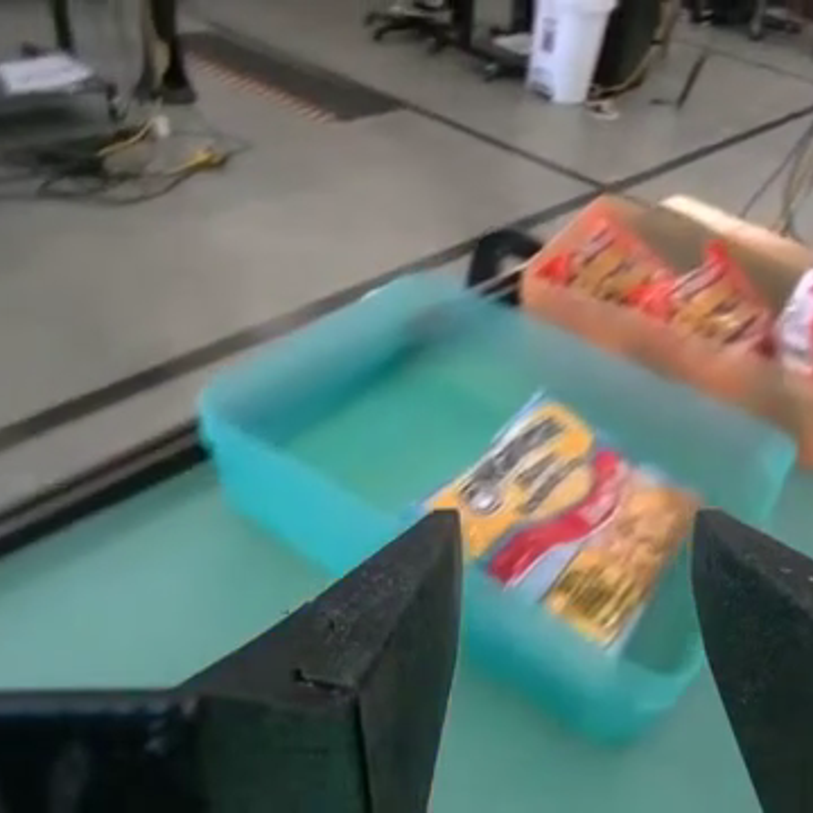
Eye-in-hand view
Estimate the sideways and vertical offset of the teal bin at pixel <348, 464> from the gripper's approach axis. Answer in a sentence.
Move 0.103m left and 0.112m down.
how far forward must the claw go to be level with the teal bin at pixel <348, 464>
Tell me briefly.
0.282m forward.
